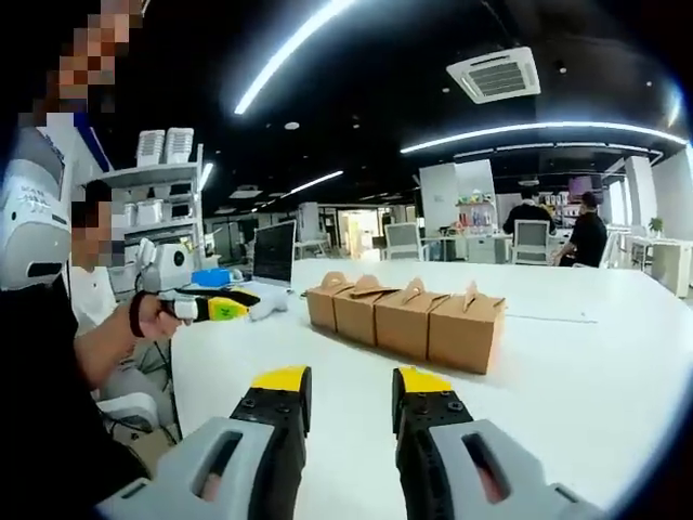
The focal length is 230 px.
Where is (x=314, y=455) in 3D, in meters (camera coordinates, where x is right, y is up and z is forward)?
(-0.036, -0.190, 0.162)

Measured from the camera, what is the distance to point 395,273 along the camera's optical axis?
3.313ft

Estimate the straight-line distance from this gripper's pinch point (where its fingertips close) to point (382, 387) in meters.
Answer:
0.184

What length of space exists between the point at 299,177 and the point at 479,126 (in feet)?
13.232

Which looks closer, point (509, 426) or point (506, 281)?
point (509, 426)

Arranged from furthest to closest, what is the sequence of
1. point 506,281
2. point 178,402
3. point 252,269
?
point 252,269 > point 506,281 > point 178,402

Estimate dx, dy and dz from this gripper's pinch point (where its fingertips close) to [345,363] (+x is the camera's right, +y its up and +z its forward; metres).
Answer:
(-0.020, -0.108, 0.215)

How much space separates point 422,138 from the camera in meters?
3.500

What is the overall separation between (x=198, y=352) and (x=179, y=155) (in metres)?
2.314

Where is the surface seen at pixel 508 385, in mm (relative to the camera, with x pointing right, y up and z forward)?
(203, -159, 212)

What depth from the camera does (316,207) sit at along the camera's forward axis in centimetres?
533.6

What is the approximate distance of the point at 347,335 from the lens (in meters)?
0.431

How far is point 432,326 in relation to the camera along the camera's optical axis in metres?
0.300

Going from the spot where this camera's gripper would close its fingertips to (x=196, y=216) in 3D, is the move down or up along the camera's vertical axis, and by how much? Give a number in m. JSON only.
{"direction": "up", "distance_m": 0.494}

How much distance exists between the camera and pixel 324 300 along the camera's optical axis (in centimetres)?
46.5

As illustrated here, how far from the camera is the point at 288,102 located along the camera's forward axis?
2.329 m

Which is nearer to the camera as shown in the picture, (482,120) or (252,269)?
(252,269)

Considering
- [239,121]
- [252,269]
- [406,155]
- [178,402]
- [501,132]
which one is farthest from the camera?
[406,155]

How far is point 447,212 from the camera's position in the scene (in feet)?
14.985

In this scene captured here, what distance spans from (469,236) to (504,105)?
6.668 feet

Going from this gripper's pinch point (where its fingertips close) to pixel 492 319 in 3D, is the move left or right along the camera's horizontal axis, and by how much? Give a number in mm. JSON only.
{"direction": "right", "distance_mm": 167}

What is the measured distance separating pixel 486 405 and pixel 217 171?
17.263 feet

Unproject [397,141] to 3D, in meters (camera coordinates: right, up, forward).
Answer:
(0.855, 2.209, 3.711)

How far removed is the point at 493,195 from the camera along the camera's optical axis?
3.238 m

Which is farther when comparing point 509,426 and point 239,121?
point 239,121

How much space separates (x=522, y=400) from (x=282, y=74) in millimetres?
2856

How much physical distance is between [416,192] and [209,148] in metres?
4.633
